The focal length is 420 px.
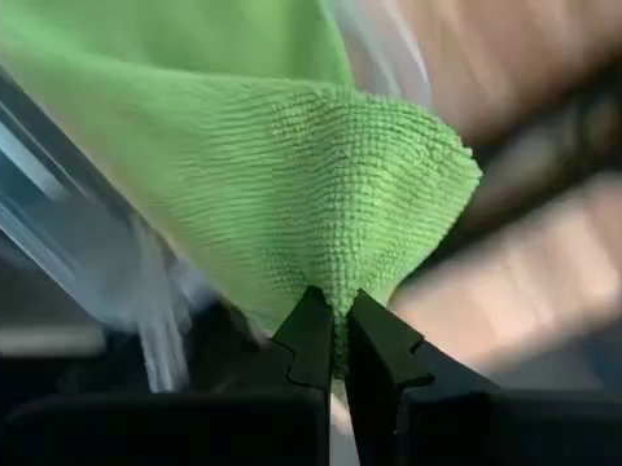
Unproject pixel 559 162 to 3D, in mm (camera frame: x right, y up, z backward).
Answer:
(164, 47, -281)

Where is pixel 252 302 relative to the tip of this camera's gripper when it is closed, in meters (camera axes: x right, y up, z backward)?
(-0.026, -0.003, -0.020)

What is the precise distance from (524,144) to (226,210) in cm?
23.1

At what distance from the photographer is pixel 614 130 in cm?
27.2

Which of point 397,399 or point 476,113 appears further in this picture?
point 476,113

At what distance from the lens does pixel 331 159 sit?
0.106 m

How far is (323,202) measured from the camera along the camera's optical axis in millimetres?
105

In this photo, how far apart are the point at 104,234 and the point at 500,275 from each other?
0.282 meters

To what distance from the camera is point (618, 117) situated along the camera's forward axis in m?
0.269

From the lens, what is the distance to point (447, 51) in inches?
10.94

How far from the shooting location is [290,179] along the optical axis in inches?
4.45

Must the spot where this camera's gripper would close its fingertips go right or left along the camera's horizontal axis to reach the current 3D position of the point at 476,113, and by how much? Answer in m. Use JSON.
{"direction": "right", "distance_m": 0.106}

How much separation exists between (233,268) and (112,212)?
13.9 centimetres

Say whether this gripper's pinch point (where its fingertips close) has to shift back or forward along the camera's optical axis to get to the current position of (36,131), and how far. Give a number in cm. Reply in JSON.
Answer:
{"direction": "forward", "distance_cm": 10.6}

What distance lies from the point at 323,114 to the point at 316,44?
0.181 m

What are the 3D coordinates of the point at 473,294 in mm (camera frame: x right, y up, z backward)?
(130, -49, -339)

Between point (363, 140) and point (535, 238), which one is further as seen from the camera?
point (535, 238)

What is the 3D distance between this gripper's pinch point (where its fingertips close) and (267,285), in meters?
0.024

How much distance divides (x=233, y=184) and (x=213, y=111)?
0.022 m

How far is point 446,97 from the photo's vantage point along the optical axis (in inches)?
11.41

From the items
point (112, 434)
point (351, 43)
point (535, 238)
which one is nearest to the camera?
point (112, 434)

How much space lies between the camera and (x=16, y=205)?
0.724 ft

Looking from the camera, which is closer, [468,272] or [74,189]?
[74,189]

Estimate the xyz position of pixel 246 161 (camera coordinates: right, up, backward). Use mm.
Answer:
(-18, 21, -120)

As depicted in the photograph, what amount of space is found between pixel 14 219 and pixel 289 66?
18.3 cm

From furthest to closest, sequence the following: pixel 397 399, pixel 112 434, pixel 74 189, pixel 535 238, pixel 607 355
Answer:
pixel 607 355, pixel 535 238, pixel 74 189, pixel 397 399, pixel 112 434

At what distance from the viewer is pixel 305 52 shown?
266 mm
